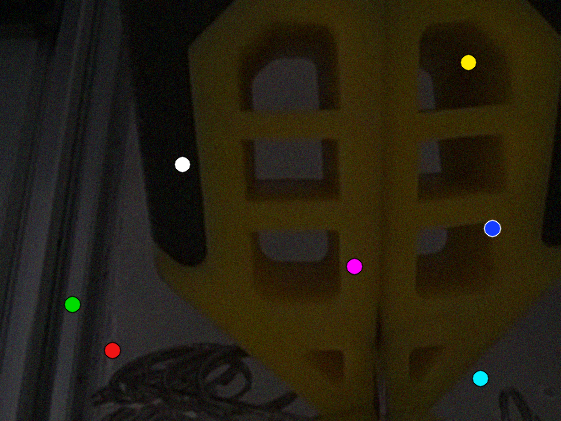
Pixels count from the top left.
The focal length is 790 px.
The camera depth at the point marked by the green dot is 0.31 metres.
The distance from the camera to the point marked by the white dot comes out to 0.09 metres.
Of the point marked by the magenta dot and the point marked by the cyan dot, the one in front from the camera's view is the point marked by the magenta dot.
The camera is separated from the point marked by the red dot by 0.30 metres.
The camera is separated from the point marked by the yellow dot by 0.09 metres.
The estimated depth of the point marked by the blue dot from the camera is 0.09 metres.
